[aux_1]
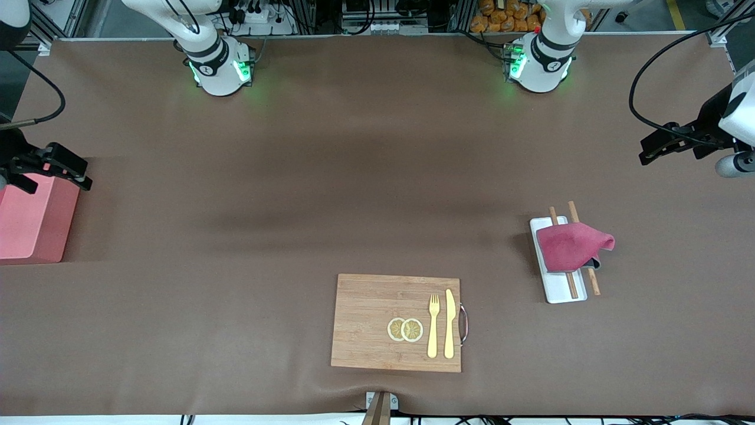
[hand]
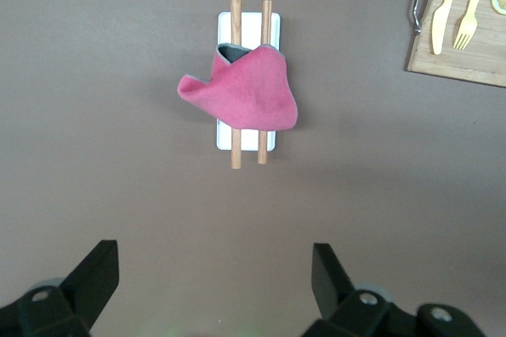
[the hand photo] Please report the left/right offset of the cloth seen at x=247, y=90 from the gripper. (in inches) 0.9 right
